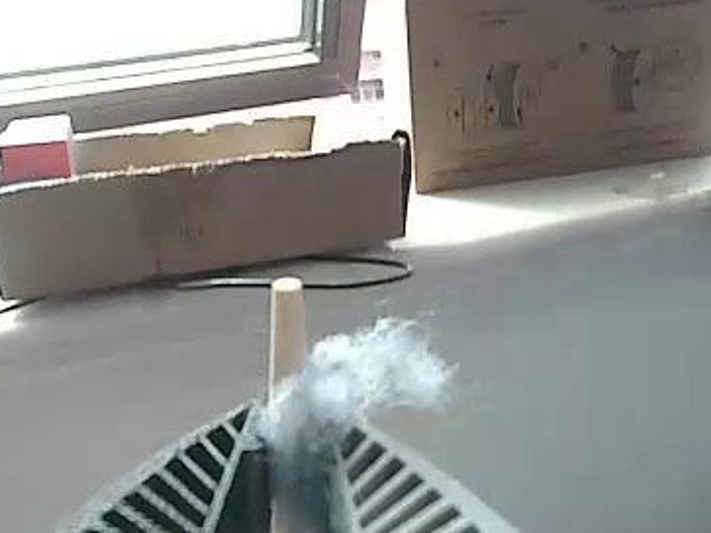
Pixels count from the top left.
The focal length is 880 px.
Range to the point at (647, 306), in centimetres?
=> 49.1 centimetres
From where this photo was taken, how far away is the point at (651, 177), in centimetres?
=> 48.2 centimetres
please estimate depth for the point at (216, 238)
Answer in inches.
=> 14.7 inches
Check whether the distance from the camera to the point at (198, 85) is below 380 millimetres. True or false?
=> False
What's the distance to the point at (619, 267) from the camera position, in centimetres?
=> 47.2 centimetres
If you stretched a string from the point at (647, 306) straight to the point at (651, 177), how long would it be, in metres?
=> 0.070 metres
